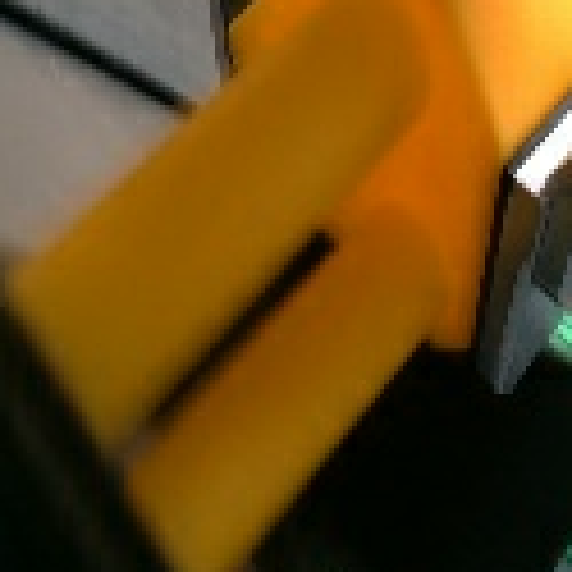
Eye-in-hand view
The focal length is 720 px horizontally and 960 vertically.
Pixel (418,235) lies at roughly 0.128 m from the camera.
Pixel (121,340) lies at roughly 0.100 m from the camera.
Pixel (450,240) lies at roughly 0.126 m from the camera.
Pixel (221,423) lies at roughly 0.115 m from the camera.
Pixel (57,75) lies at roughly 0.317 m from the camera.
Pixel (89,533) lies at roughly 0.067 m from the camera.
